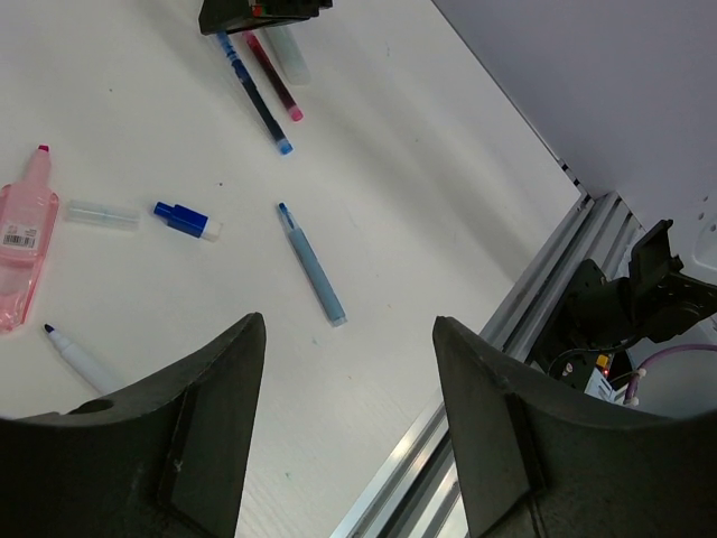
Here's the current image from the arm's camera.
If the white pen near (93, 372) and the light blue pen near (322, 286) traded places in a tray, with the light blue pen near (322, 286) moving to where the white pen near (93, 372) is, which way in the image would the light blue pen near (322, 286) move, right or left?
Left
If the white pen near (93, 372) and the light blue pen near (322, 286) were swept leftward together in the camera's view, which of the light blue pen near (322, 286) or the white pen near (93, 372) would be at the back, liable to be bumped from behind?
The light blue pen
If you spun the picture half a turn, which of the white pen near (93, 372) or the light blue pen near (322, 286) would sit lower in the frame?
The light blue pen
